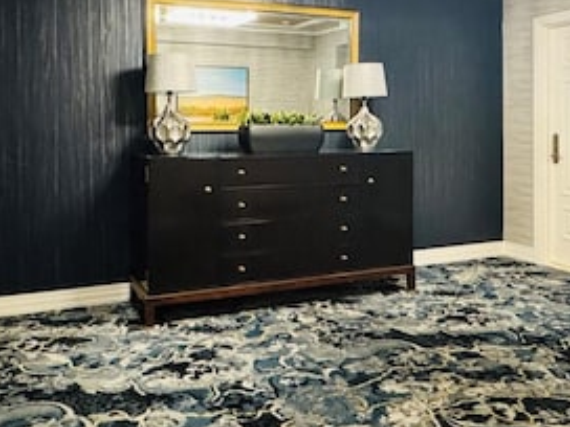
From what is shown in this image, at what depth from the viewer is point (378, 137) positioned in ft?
16.8

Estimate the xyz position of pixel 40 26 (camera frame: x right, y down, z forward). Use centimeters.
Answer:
(-170, -133, 422)

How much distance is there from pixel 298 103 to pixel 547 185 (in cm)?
247

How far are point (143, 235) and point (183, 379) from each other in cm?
122

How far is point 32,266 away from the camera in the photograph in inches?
174

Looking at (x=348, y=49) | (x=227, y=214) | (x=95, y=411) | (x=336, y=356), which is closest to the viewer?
(x=95, y=411)

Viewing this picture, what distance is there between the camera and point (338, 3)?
16.6 ft

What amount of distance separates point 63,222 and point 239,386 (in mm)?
2041

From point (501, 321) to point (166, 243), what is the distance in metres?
2.24

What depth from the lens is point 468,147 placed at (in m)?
5.78

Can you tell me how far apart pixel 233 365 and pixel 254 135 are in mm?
1759

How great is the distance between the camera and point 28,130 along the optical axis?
4.29 metres

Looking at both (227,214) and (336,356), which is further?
(227,214)

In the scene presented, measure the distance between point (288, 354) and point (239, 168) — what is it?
1.32 m

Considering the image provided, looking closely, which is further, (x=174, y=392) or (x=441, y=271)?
(x=441, y=271)

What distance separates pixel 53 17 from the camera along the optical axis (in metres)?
4.24

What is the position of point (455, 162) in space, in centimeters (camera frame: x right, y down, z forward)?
(164, -51, 574)

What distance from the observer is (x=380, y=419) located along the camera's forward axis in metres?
2.74

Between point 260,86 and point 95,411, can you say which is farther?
point 260,86

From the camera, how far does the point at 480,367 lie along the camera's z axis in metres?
3.30

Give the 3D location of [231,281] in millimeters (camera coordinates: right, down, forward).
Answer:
(-353, 435, 4290)

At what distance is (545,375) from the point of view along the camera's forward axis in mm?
3165

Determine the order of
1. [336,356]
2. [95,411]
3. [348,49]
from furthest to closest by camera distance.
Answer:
[348,49]
[336,356]
[95,411]
